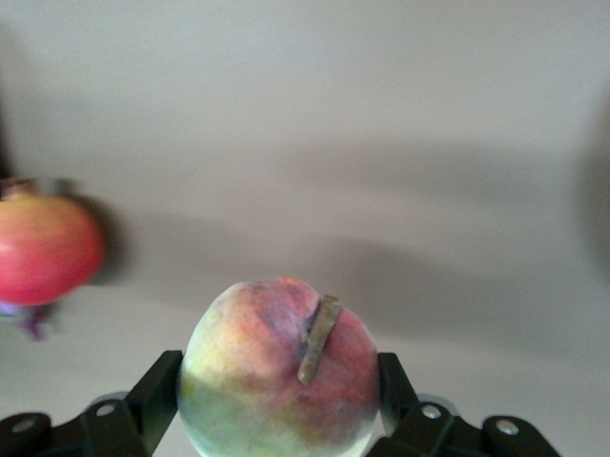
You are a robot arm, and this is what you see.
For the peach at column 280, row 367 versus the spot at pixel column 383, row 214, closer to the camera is the peach at column 280, row 367.
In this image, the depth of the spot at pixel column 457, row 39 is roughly 21.1 centimetres.
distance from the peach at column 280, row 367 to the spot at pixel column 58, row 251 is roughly 20.4 centimetres
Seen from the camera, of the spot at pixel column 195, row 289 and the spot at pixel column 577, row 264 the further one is the spot at pixel column 195, row 289.
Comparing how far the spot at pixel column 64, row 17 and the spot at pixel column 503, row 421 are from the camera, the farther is the spot at pixel column 64, row 17.
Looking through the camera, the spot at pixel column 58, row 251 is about 24.7 centimetres away.
